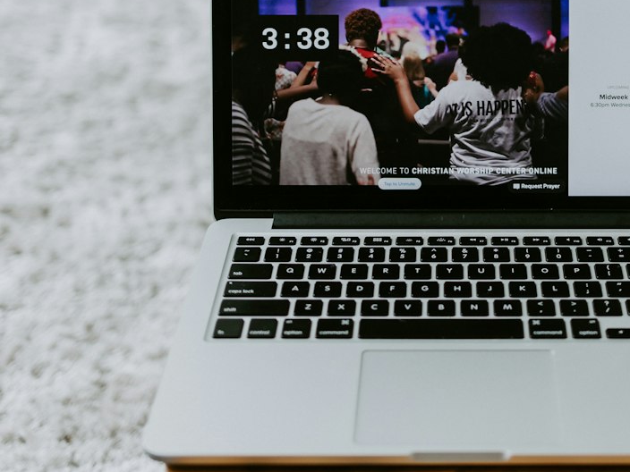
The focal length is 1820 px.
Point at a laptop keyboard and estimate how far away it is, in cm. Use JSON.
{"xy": [457, 289], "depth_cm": 109.7}
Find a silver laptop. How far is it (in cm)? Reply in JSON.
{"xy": [456, 191], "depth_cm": 113.7}
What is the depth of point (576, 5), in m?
1.141
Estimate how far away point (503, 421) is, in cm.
103.6
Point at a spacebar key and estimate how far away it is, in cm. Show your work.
Pixel: (440, 328)
Edge pixels: (360, 329), (523, 329)
Apparent size = 523 - 360 = 163 px
Actual size ~ 9.7 cm
Distance from the camera = focal length * actual size / apparent size = 1820 * 9.7 / 163 = 108.3 cm
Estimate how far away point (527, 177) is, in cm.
113.8
